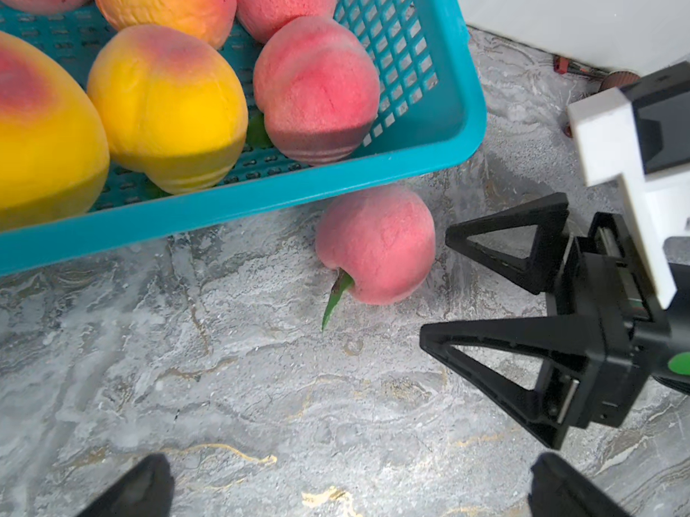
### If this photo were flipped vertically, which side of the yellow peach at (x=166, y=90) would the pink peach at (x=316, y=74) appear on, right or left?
right

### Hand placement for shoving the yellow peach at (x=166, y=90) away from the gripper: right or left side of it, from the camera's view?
right

